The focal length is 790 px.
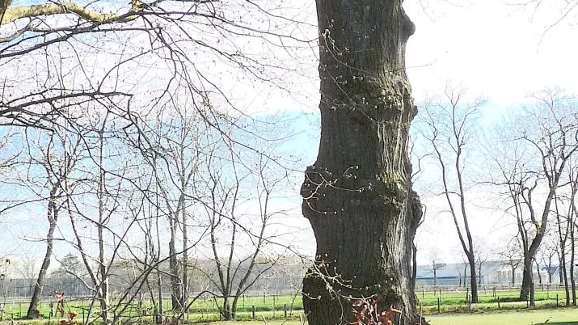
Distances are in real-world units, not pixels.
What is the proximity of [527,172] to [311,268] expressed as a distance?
47950mm

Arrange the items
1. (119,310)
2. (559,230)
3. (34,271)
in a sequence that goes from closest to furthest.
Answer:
(119,310) → (34,271) → (559,230)

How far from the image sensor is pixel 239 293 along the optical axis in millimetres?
6493

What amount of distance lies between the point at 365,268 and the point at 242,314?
119 ft

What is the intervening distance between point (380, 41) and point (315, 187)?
1.22 m

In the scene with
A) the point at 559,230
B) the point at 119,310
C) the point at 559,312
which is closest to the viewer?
the point at 119,310

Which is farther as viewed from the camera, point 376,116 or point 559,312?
point 559,312

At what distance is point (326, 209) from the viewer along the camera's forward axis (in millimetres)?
5783

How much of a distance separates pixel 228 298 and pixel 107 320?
269 centimetres

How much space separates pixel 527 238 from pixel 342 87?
48544 millimetres

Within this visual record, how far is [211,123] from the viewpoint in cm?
535

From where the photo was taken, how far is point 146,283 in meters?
4.75

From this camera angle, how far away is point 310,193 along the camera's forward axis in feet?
19.1

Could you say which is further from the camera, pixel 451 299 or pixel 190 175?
pixel 451 299

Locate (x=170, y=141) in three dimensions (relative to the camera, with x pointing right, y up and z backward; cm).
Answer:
(-66, 11, -457)

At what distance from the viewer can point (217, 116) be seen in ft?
17.3

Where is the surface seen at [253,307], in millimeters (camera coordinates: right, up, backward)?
(-1970, -8161, -44258)

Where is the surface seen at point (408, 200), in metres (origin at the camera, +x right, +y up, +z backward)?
(0.94, -0.30, -6.15)

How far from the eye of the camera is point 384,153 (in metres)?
5.83

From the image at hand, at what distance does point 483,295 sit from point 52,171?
2311 inches

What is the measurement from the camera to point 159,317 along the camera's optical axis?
16.1ft

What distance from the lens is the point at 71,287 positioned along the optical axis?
5836 millimetres

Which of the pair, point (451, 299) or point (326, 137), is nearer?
point (326, 137)
